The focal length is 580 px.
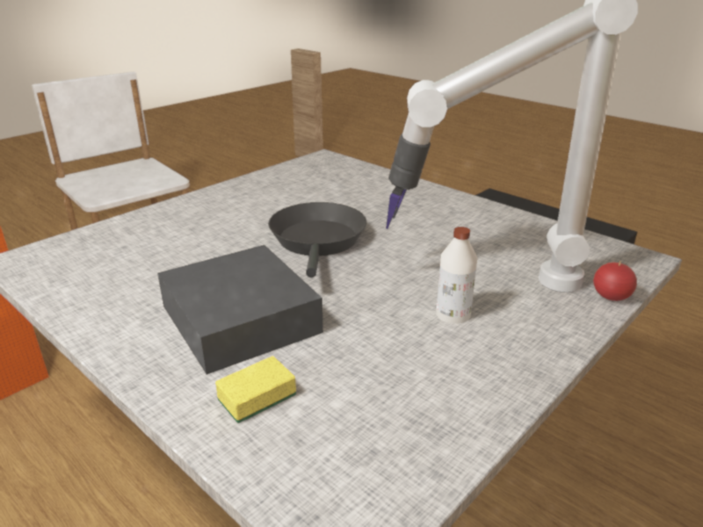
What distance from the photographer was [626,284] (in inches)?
45.22

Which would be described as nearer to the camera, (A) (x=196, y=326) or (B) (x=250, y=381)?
(B) (x=250, y=381)

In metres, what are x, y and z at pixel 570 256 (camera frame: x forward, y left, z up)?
(1.185, -0.445, 0.013)

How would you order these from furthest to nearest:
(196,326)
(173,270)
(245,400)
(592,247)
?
1. (592,247)
2. (173,270)
3. (196,326)
4. (245,400)

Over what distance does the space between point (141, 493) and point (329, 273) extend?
894 mm

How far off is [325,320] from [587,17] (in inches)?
27.72

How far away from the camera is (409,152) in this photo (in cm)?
109.3

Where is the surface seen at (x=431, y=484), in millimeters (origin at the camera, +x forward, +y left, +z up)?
(792, -108, -300)

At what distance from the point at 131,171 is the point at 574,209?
6.638ft

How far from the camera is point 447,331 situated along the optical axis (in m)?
1.099

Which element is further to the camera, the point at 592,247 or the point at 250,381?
the point at 592,247

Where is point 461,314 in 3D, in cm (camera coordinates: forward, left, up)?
(111.3, -21.0, -9.8)

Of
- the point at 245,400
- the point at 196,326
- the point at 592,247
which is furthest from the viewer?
the point at 592,247

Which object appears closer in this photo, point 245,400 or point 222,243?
point 245,400

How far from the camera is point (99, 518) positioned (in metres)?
1.565

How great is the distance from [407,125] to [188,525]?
1186 millimetres

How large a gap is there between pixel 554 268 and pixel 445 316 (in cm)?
28.3

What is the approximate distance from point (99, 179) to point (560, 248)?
201.2 centimetres

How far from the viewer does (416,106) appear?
103.7cm

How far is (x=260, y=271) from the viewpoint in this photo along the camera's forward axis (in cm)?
113.4

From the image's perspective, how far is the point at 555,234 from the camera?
1.207 m

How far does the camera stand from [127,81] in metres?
2.536

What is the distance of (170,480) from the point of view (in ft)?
5.502
